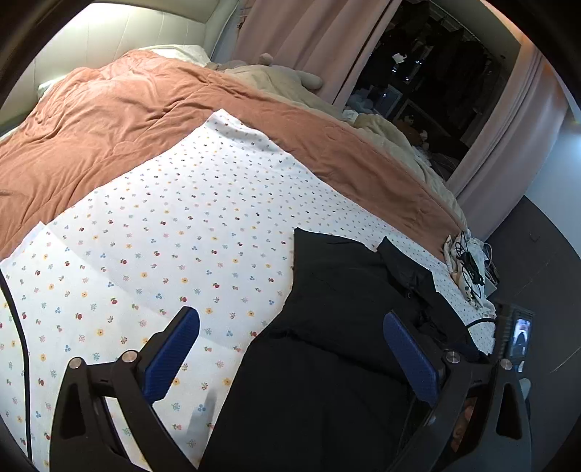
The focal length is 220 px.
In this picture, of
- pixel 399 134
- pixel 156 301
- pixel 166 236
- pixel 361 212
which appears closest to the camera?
pixel 156 301

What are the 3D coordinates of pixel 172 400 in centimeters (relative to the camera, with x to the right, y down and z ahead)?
(-9.5, 12.5, 13.2)

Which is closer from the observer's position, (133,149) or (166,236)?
(166,236)

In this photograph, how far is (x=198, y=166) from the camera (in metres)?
0.373

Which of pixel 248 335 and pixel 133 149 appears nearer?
pixel 248 335

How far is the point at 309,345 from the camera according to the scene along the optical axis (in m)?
0.219

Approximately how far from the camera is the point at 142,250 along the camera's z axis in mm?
215

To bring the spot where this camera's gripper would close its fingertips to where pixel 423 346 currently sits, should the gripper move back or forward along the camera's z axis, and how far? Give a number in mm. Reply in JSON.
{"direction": "back", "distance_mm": 58}

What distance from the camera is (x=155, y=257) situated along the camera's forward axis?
0.218m

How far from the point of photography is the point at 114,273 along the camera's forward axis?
178 mm

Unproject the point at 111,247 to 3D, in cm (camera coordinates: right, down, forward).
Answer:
(-19.8, 0.1, 19.3)

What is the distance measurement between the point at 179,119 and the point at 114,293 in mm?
411

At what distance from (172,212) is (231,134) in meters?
0.278

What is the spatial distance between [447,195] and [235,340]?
2.914ft

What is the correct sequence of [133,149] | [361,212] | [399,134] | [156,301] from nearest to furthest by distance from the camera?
[156,301] < [133,149] < [361,212] < [399,134]

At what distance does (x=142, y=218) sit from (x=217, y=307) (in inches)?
6.04

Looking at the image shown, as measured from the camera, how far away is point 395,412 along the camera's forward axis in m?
0.192

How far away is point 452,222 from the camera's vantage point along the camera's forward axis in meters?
0.668

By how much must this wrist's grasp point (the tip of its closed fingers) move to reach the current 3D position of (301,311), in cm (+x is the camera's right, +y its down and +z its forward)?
(1.4, 3.5, 10.5)

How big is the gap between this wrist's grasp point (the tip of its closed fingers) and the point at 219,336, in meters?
0.108

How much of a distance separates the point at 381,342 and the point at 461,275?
514 millimetres

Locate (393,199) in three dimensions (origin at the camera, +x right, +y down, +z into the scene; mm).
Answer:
(311, -140, 605)

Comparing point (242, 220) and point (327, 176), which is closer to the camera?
point (242, 220)

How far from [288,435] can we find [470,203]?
1673 mm

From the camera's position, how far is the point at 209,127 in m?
0.440

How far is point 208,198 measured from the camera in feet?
1.096

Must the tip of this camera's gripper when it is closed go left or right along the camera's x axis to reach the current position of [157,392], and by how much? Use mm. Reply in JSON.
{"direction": "left", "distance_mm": 47}
